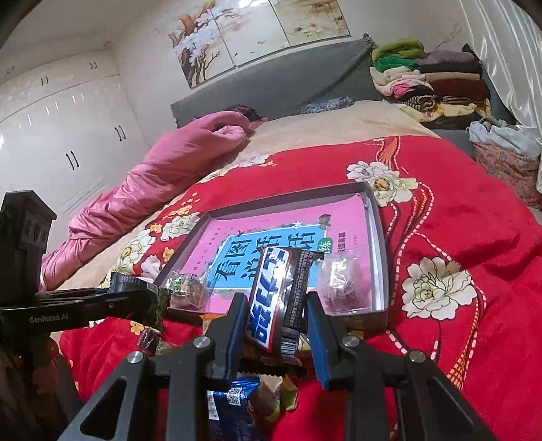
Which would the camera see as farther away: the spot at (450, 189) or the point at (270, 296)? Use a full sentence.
Of the spot at (450, 189) and the point at (270, 296), the more remote from the camera is the spot at (450, 189).
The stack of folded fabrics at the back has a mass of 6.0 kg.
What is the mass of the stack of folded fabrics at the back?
6.0 kg
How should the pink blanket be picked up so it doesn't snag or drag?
Gather a thick fold of it gently and lift it slowly, keeping the loose ends clear of other things.
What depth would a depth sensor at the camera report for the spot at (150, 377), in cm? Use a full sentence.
The spot at (150, 377) lies at roughly 5.8cm from the camera.
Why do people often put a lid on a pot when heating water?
A lid keeps heat and steam in, so the water boils sooner and uses less energy.
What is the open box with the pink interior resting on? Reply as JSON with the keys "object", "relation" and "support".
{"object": "open box with pink interior", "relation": "on", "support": "red floral bed cover"}
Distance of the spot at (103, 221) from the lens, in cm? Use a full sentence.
The spot at (103, 221) is at a depth of 67.7cm.
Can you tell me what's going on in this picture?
A bed with a red floral cover holds an open box with a pink and blue interior and various small packaged items, with a pink blanket and a stack of folded fabrics behind, while black gripper parts reach in from the edges.
